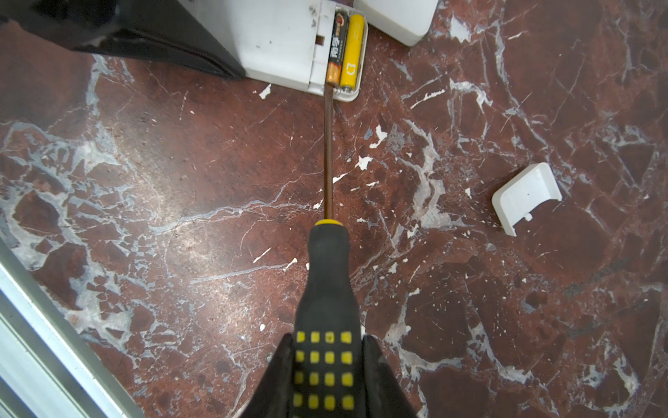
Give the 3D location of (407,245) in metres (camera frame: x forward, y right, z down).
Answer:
(0.191, 0.067, 0.026)

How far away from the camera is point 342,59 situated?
0.155 meters

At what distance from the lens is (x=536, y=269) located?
0.712 ft

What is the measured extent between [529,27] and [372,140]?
0.540ft

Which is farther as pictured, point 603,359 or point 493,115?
point 603,359

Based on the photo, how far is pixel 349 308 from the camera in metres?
0.077

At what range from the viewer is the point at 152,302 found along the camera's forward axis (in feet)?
0.521

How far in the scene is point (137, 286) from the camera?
6.15 inches

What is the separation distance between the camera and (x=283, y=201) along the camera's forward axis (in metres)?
0.170

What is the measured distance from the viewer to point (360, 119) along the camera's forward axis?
17.5 cm

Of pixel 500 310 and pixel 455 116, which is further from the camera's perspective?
pixel 500 310

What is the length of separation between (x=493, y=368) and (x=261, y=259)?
0.758 ft

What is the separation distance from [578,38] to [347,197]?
0.802 ft

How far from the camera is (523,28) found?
0.639ft

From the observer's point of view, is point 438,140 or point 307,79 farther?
point 438,140

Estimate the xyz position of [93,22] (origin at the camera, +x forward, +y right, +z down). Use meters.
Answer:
(0.084, -0.083, -0.063)

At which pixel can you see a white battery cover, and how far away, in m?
(526, 197), 0.201 m

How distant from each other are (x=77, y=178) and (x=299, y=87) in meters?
0.148
